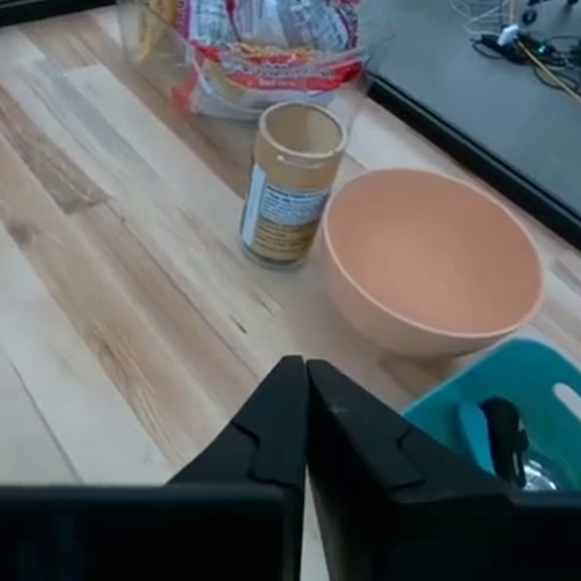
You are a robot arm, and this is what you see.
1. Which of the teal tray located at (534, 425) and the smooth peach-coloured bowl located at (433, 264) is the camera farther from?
the smooth peach-coloured bowl
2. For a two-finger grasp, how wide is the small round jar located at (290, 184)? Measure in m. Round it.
0.05 m
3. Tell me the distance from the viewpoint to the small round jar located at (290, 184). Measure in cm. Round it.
34 cm
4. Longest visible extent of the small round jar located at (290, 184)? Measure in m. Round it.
0.11 m
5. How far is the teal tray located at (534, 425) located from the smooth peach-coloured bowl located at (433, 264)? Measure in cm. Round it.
13 cm
